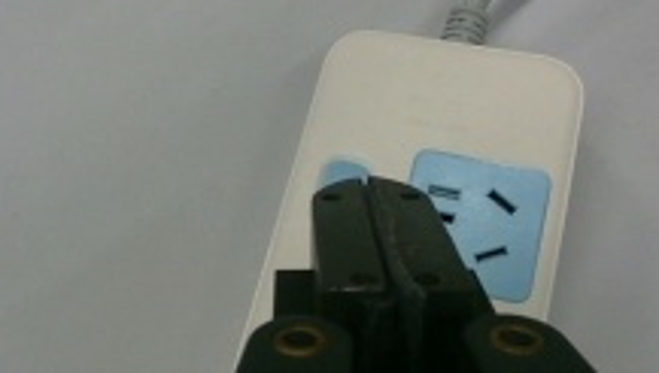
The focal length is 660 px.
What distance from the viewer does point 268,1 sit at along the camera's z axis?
0.231m

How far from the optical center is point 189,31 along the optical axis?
0.761 ft

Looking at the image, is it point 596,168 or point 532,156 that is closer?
point 532,156

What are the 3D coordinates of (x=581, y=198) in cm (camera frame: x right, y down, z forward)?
(7.3, 0.3, 19.2)

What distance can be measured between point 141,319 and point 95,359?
0.018m

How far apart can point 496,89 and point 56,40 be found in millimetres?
161

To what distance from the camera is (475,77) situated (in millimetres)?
176

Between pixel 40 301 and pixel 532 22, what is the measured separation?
180 mm

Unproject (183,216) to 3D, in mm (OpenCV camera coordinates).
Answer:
(-46, 10, 208)

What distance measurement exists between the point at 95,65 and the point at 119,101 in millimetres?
19

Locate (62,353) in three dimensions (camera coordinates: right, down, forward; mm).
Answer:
(-82, 51, 199)

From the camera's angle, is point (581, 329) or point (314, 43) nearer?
point (581, 329)

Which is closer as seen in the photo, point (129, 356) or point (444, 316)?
point (444, 316)

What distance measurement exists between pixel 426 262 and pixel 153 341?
0.134m

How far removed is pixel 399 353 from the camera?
7.9 cm

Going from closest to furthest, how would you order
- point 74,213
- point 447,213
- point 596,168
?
point 447,213 < point 596,168 < point 74,213

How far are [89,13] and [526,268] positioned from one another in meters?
0.180

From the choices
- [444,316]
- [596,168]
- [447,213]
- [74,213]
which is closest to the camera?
[444,316]

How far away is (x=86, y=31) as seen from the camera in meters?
0.239

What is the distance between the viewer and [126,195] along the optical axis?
0.214 meters

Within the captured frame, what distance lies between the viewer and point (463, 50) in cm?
18.0

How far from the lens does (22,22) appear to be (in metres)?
0.245

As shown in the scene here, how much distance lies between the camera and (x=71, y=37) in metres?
0.239
